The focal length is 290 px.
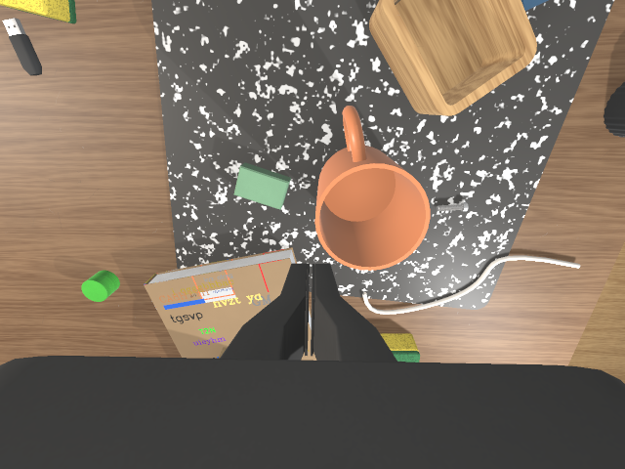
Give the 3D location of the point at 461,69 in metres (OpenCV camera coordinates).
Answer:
(0.128, -0.141, 0.252)

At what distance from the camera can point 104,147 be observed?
0.974 feet

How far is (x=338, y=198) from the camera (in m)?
0.301

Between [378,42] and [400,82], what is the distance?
0.121ft

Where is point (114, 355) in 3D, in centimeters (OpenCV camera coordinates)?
(-27.7, 16.9, 41.1)

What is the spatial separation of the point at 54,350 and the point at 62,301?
0.094 meters

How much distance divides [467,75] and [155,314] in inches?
17.00

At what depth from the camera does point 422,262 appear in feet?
1.084

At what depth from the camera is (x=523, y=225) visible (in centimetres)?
31.1

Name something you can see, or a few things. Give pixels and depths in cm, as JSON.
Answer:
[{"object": "cylinder", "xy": [101, 285], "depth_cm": 33.7}, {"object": "plug", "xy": [22, 47], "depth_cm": 25.6}, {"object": "block", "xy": [262, 186], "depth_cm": 28.2}, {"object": "bolt", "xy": [453, 207], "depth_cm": 29.6}, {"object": "mug", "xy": [368, 204], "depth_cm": 30.2}, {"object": "bin", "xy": [452, 48], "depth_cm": 24.6}]

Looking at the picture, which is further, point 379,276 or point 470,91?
point 379,276

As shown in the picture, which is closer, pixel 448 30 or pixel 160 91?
pixel 448 30

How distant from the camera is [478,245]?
32.0 centimetres

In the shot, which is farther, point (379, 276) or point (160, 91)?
point (379, 276)

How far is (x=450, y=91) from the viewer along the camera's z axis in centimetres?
25.0

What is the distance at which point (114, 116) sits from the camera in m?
0.285

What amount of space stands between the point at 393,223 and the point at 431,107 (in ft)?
0.321

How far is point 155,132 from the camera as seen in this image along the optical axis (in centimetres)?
28.9
